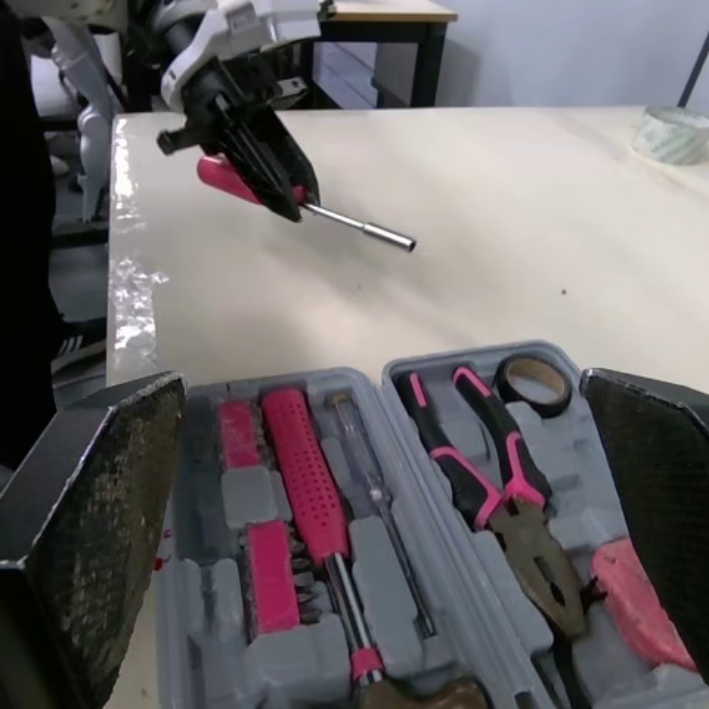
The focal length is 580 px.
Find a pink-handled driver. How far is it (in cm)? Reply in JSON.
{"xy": [300, 473], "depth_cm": 27.1}
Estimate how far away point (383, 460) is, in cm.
28.2
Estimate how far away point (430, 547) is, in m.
0.244
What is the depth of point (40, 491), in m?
0.060
